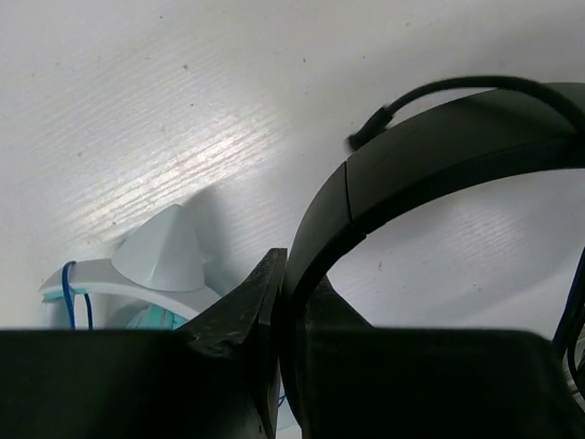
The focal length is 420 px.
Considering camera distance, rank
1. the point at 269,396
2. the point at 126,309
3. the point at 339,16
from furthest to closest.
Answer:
1. the point at 126,309
2. the point at 339,16
3. the point at 269,396

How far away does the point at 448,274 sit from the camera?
28.7 cm

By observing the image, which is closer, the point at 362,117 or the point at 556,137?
the point at 556,137

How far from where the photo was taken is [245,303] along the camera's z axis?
95 millimetres

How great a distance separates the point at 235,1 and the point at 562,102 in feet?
0.741

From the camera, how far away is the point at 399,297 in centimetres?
29.1

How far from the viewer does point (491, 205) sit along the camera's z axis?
0.908ft

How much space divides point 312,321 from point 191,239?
16.7 centimetres

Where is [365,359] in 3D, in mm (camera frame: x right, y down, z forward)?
(6, 11, 32)

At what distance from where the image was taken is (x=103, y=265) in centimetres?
23.7

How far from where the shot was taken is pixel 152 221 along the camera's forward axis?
0.232 metres

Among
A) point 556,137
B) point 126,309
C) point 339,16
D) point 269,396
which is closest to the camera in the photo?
point 556,137

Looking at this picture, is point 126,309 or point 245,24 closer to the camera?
point 245,24

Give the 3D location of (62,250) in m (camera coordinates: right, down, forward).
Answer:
(-0.152, 0.021, 0.285)

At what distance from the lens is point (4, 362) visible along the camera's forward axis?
0.033 m

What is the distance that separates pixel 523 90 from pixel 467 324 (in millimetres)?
249

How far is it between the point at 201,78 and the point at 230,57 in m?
0.022

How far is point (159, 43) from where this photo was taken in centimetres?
25.7

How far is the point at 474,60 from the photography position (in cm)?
25.7

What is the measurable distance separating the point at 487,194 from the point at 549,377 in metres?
0.270

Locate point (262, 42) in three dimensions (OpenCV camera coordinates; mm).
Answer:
(-18, -108, 256)

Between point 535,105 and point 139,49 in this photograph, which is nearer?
point 535,105

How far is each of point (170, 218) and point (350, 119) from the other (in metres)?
0.126
